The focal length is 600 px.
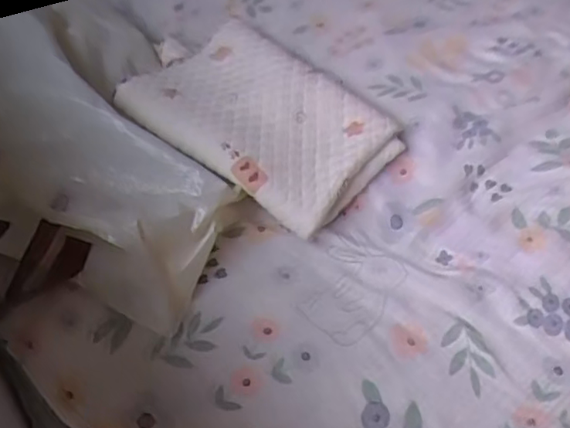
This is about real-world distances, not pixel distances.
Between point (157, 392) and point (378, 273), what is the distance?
0.251 m

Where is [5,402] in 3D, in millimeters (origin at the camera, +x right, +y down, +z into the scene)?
(-242, 163, 518)

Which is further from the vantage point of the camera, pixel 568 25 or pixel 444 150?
pixel 568 25

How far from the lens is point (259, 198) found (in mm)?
632

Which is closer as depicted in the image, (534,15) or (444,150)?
(444,150)

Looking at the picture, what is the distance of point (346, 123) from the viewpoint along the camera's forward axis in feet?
2.284

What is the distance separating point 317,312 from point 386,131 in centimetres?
22.7

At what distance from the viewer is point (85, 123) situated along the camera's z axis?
23.74 inches

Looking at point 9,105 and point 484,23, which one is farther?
point 484,23

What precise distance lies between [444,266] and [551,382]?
150mm

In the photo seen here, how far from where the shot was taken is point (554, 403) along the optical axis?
1.830 ft

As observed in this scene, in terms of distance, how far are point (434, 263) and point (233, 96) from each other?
29.5cm

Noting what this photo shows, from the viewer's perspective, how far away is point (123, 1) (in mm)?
885

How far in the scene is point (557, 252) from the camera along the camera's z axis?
63.9 centimetres

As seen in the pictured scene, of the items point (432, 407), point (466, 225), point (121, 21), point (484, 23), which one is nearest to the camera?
point (432, 407)

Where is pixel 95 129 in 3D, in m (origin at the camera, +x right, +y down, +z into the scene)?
(-0.190, -0.085, 0.601)

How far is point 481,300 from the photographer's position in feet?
2.000

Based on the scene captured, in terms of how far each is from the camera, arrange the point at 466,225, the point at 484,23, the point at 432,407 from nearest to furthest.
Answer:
the point at 432,407
the point at 466,225
the point at 484,23

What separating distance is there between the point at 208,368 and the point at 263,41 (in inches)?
16.15

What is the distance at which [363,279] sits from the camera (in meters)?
0.629

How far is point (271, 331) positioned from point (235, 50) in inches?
13.65

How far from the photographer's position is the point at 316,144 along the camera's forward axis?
687mm

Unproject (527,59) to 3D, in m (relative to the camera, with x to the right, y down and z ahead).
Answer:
(0.327, -0.208, 0.809)
